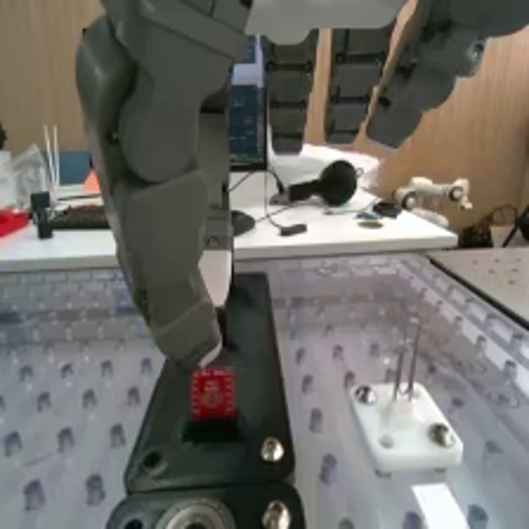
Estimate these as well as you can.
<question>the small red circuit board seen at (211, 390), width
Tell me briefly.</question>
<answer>It's about 1.8 cm across.</answer>
